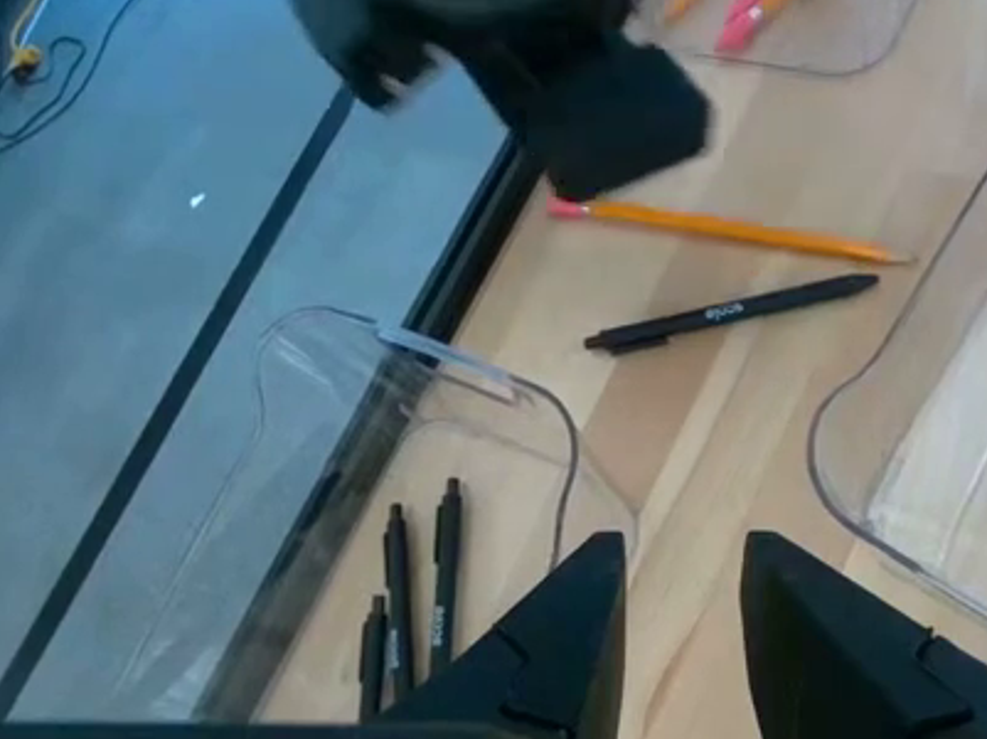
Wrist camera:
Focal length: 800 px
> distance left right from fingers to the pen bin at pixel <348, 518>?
0.154 m to the left
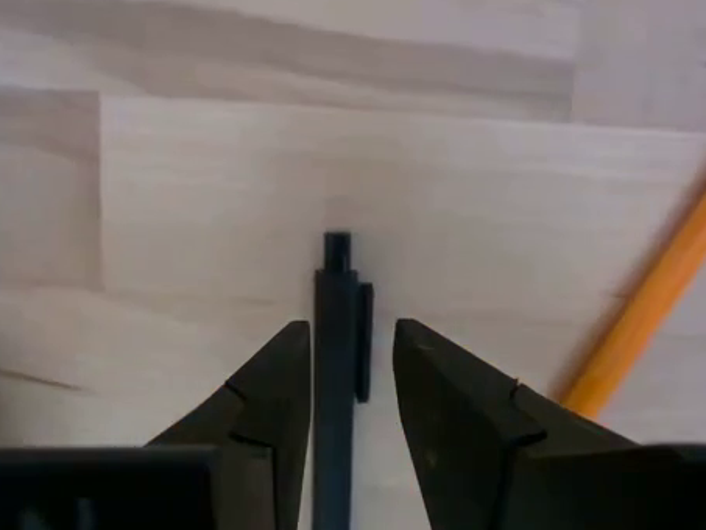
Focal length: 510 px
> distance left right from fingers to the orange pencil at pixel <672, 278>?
0.075 m to the right
